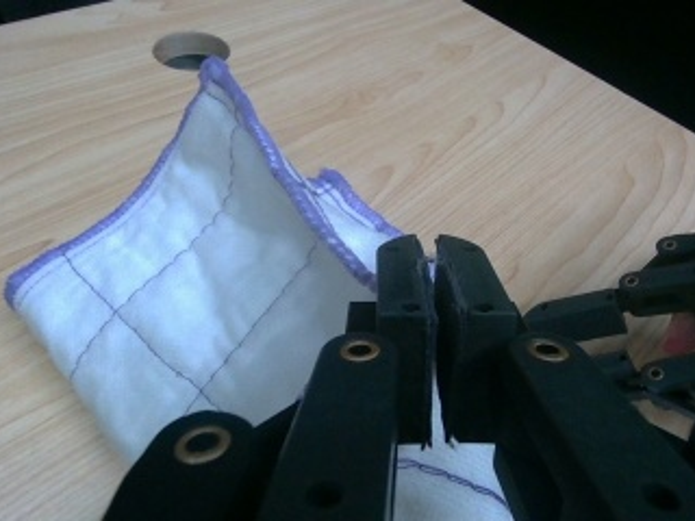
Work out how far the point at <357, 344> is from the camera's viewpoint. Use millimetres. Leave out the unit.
75

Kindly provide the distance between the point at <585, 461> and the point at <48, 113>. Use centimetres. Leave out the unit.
32

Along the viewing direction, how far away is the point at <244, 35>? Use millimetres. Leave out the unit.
350

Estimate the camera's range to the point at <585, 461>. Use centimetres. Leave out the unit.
5

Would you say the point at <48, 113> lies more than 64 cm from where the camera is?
No.

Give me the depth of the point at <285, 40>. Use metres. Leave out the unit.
0.35

